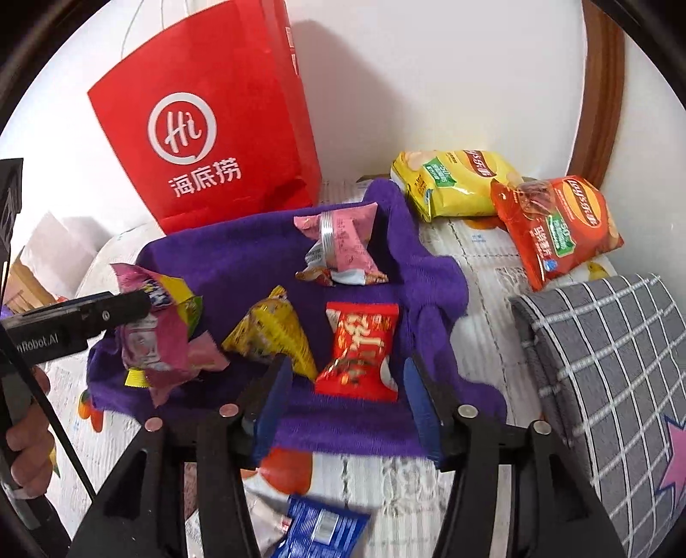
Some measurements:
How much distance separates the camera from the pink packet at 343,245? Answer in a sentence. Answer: From the look of it, the pink packet at 343,245 is 20.3 cm from the camera.
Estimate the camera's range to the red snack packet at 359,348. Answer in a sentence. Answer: From the lens, the red snack packet at 359,348 is about 17.4 cm away.
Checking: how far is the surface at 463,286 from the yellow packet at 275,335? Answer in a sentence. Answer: The actual distance between the surface at 463,286 and the yellow packet at 275,335 is close to 12.8 cm.
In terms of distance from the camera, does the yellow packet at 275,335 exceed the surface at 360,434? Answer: yes
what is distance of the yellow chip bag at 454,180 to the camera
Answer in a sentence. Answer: From the lens, the yellow chip bag at 454,180 is about 24.8 cm away.
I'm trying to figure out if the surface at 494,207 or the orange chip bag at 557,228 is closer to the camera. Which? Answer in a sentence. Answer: In the comparison between the surface at 494,207 and the orange chip bag at 557,228, the closer to the camera is the orange chip bag at 557,228.
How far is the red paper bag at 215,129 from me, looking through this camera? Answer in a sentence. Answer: From where the picture was taken, the red paper bag at 215,129 is about 19.6 cm away.
